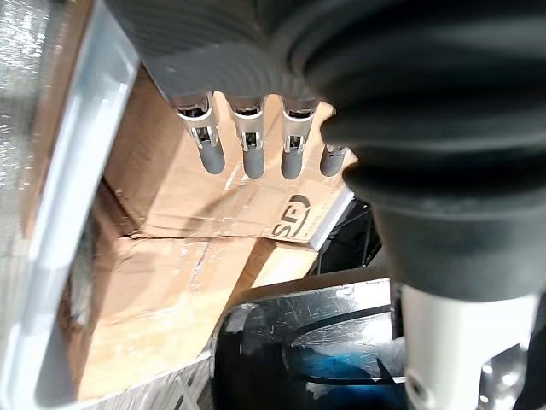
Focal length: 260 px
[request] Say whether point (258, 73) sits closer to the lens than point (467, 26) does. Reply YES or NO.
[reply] NO
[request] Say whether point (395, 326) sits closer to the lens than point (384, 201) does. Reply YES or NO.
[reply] NO
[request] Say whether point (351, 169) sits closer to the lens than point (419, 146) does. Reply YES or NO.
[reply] NO
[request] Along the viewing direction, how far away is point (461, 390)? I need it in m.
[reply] 0.066 metres
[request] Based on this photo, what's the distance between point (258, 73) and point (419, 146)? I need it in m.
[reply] 0.048 metres
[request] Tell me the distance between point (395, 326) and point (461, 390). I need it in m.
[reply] 0.021 metres
